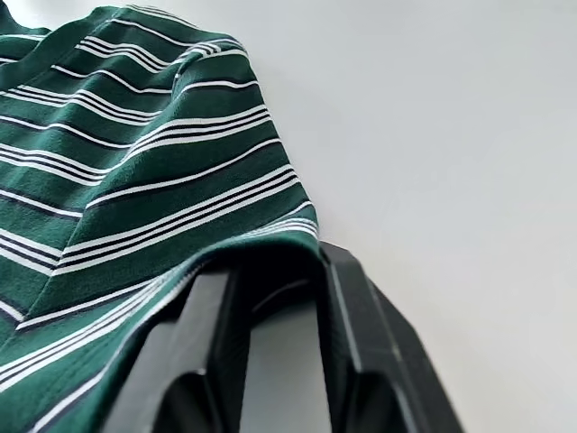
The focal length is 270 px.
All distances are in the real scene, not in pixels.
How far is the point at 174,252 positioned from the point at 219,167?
3.9 centimetres

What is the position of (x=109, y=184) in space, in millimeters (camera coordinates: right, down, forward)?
(-66, -18, 103)

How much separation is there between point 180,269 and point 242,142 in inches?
2.62

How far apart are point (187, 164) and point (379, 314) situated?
91 millimetres

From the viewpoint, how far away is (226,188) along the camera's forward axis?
0.11m

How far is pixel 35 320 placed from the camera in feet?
0.29

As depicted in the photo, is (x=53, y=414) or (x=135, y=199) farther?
(x=135, y=199)

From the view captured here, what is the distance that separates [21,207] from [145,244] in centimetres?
6.1

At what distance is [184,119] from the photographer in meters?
0.11

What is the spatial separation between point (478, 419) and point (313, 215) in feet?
0.25

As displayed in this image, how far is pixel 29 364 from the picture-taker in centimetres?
8.0

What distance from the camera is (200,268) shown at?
0.07m

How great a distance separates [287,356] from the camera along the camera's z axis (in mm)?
77

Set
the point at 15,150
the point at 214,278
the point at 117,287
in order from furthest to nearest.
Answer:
the point at 15,150 > the point at 117,287 > the point at 214,278

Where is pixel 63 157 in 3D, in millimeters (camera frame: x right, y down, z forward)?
(-99, -34, 121)

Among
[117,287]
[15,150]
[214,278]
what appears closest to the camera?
[214,278]

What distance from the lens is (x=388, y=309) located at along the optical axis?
0.06 meters

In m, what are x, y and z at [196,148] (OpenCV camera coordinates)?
(-0.037, -0.035, 0.113)

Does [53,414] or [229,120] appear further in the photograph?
[229,120]

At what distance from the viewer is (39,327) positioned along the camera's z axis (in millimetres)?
88

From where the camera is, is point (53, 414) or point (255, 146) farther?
point (255, 146)

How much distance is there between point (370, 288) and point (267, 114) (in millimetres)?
96

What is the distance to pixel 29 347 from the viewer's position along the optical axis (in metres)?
0.08
